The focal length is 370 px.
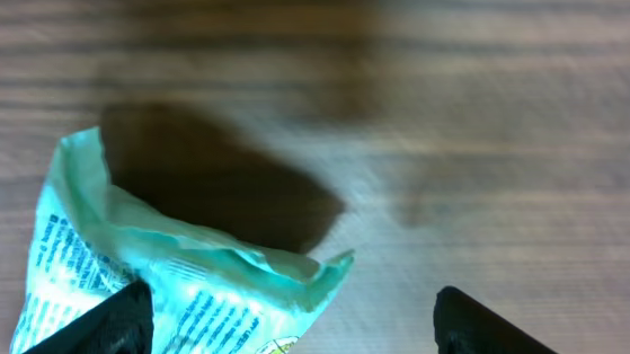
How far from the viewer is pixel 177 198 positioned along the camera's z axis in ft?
0.352

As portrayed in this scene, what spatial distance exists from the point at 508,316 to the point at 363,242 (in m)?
0.066

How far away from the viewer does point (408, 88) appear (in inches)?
3.67

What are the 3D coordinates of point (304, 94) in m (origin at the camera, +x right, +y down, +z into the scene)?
(-0.003, -0.021, 0.093)

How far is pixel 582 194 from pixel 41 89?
15.4 cm

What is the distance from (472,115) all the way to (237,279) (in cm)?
7.4

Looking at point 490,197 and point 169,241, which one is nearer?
point 169,241

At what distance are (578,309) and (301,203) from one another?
111 mm

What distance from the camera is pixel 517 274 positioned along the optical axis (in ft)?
0.415

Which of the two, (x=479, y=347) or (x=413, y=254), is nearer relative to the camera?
(x=479, y=347)

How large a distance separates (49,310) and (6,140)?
0.156 feet

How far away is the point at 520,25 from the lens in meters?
0.087

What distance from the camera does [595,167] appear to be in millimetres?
106

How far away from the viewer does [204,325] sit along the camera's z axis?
95 mm

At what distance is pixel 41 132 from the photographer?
9.6 cm

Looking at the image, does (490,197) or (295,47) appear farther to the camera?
(490,197)

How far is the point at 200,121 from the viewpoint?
0.314 feet

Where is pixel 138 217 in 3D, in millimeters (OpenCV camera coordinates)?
(-45, 10, 91)

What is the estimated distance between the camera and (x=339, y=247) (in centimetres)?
11.9

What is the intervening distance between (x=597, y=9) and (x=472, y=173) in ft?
0.156

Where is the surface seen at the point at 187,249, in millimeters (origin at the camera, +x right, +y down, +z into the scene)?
(-32, 18, 90)
